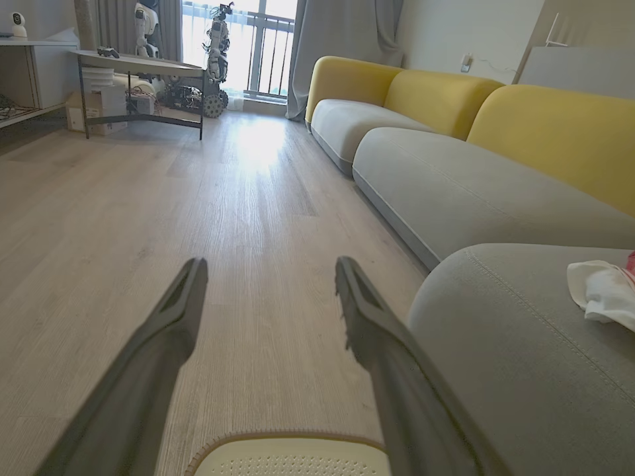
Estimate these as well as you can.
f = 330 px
1. Is the camera closer to the white sleeve at x=606, y=295 than to the spot at x=291, y=102?
(A) No (B) Yes
B
2. For the spot at x=449, y=103 and the spot at x=362, y=98, whose distance to the camera is larger?
(A) the spot at x=449, y=103 (B) the spot at x=362, y=98
B
3. Depth to the spot at x=580, y=326, please.
(A) 0.45 m (B) 0.23 m (C) 0.12 m (D) 0.87 m
A
4. The spot at x=433, y=148 nearer to the lens than the spot at x=567, y=34?
(A) No (B) Yes
B
5. How much distance lies between the spot at x=291, y=102 and the white sleeve at x=606, y=295, point to point?
(A) 3.46 m (B) 2.15 m
A
6. What's the camera's distance to the spot at x=222, y=53?
(A) 1.62 m (B) 2.88 m
B
